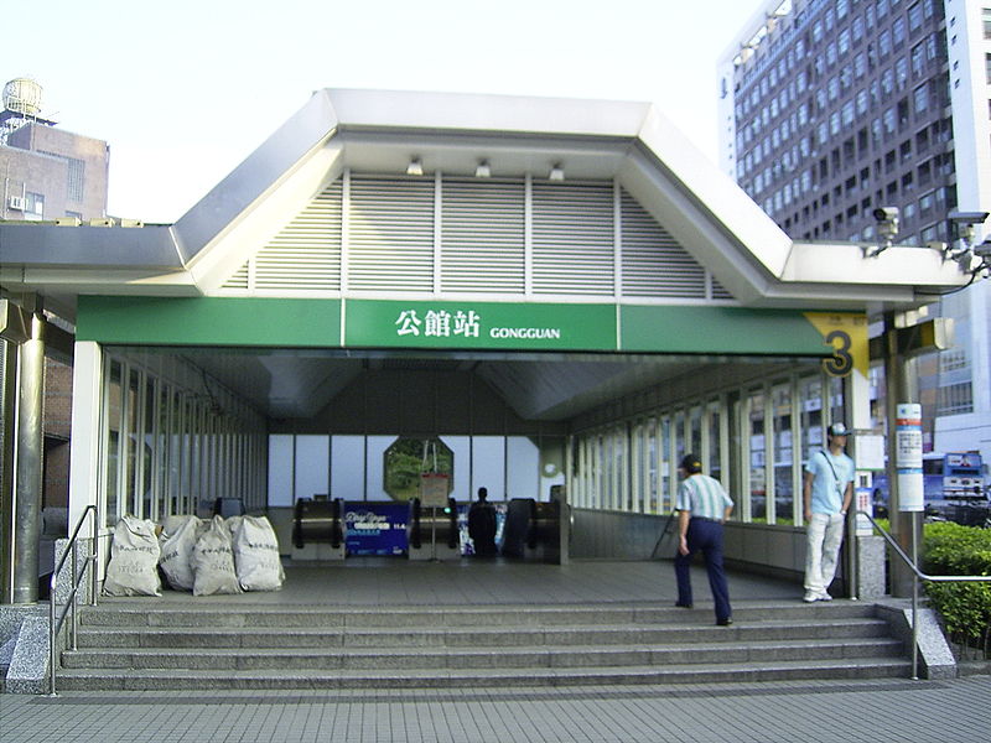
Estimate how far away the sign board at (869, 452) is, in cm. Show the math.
Edge pixels: (869, 432), (869, 471)
Physical span ≈ 39.1 cm
Span in pixels = 471 - 432 = 39 px
Focal length ≈ 1090 px
Depth = focal length · physical span / span in pixels = 1090 · 39.1 / 39 = 1092.8 cm
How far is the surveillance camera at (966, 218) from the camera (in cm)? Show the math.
Edge pixels: (948, 216), (990, 215)
Physical span ≈ 40.1 cm
Span in pixels = √((990 - 948)² + (216 - 215)²) = 42 px
Depth = focal length · physical span / span in pixels = 1090 · 40.1 / 42 = 1040.7 cm
